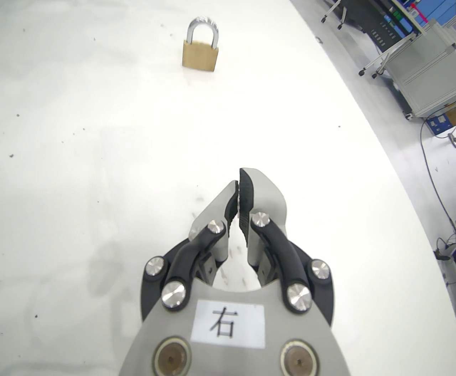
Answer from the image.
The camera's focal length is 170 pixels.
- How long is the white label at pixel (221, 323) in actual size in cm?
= 2.2
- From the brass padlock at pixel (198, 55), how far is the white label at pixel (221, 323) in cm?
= 27.1
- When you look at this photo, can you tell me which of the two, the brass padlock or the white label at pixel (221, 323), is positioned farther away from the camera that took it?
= brass padlock
